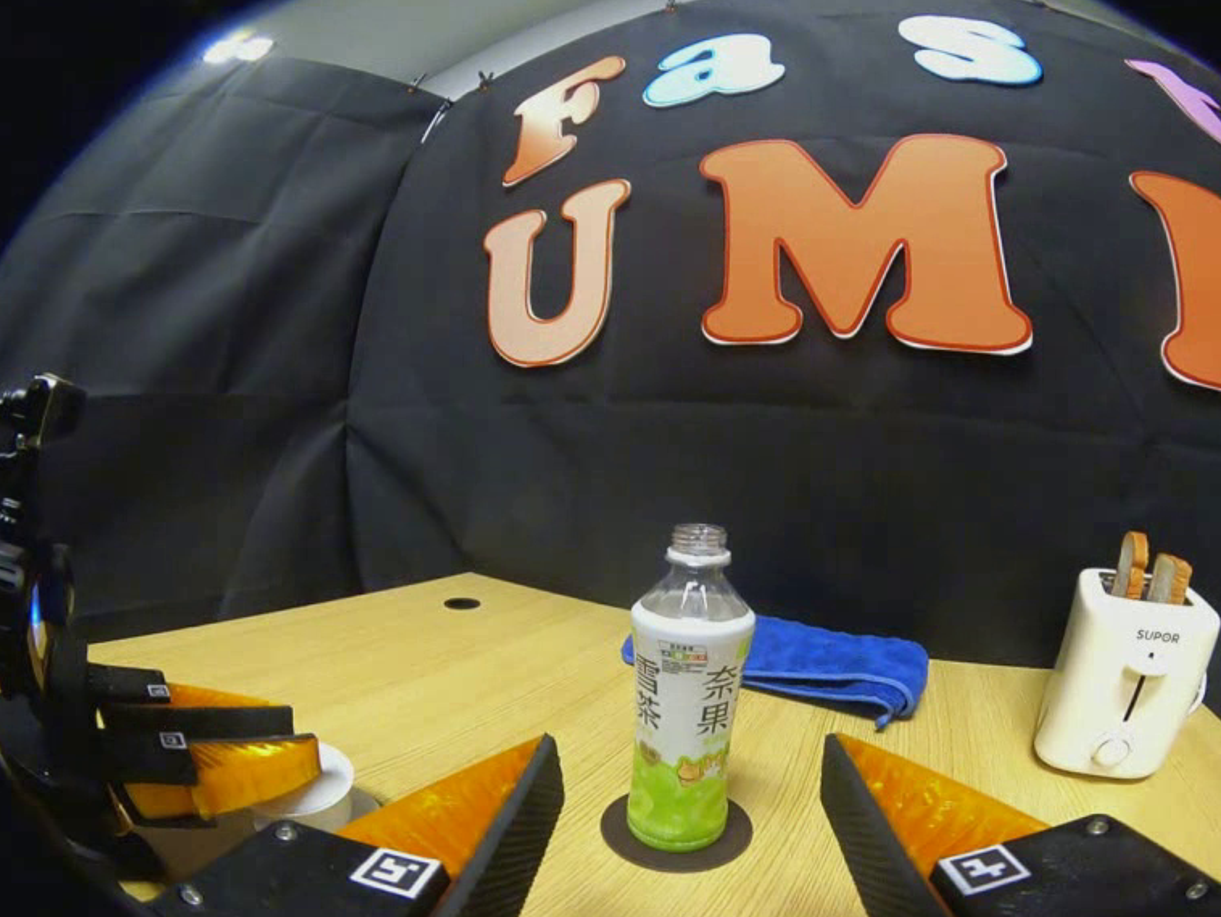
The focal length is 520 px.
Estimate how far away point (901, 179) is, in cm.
38.7
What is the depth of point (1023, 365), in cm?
38.4
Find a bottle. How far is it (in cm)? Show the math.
Position in the image: (690, 687)
Endpoints: (635, 688), (738, 689)
Size in pixels = sqrt((738 - 635)^2 + (689 - 688)^2) = 103 px
Actual size: about 4.5 cm
Distance = focal length * actual size / size in pixels = 520 * 4.5 / 103 = 22.7 cm
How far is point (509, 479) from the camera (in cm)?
71.5
